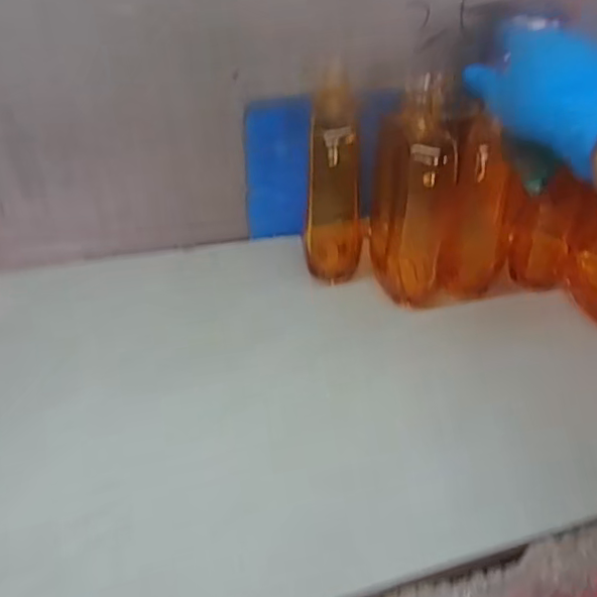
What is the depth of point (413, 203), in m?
0.492
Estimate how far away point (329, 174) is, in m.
0.512
